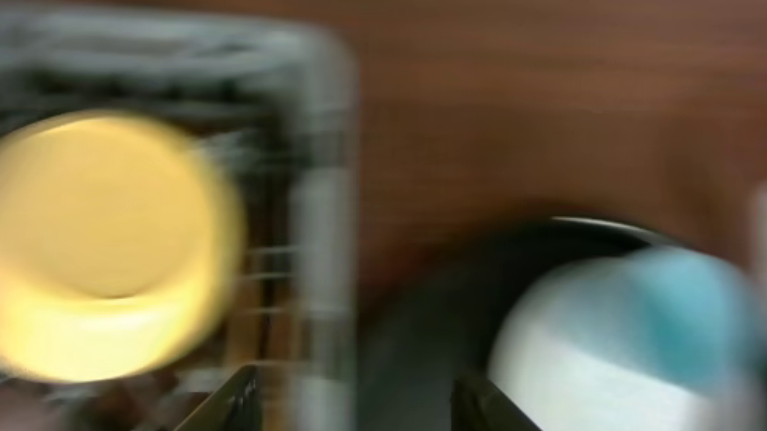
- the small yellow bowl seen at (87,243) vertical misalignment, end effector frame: Down 2.3cm.
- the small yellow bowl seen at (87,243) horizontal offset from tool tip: Left 10.4cm.
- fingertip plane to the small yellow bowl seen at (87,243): 9.6cm.
